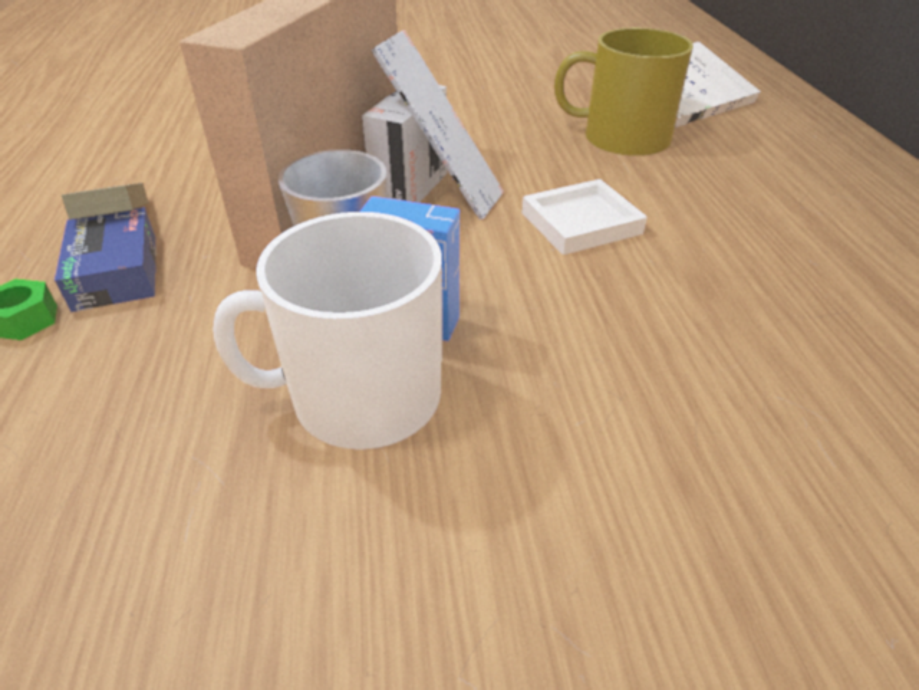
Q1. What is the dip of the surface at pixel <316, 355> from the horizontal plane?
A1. 89°

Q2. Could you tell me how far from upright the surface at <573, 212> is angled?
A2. 90°

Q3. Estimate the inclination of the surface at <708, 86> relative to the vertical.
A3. 74°

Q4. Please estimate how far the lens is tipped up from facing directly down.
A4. 48°

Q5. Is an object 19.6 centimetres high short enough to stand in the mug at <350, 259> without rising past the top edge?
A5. no

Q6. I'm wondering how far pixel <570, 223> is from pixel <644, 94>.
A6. 16.3 centimetres

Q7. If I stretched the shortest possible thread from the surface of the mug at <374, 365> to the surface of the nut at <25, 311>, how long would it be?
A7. 16.6 centimetres

